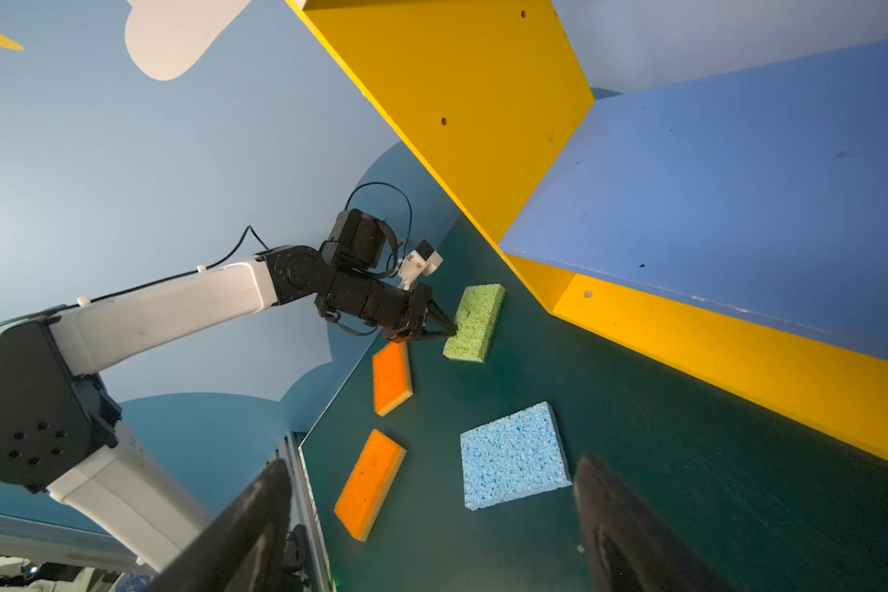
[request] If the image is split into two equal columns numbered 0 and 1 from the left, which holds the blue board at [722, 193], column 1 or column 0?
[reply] Column 1.
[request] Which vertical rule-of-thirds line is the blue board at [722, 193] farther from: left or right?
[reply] Left.
